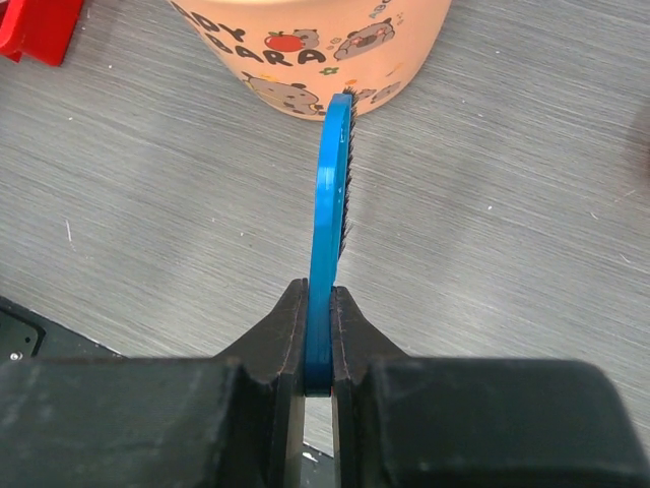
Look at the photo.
- Does the point at (586, 226) lie beyond 20 cm of the camera? Reply YES or NO.
- YES
- Based on this photo, what's the distance between the point at (586, 226) and the point at (460, 117)?
- approx 15.7 cm
- The point at (572, 458) is it farther from camera than the point at (460, 117)? Reply YES or NO.
- NO
- What's the range from the camera to the point at (139, 328)?
- Its depth is about 42.5 cm.
- From the camera, how far is the point at (301, 258)?
- Somewhere near 40.5 cm.
- What depth would a depth sensor at the camera report for the point at (85, 171)?
- Its depth is about 43.6 cm.
- distance camera the point at (417, 200)
- Depth: 39.1 cm.
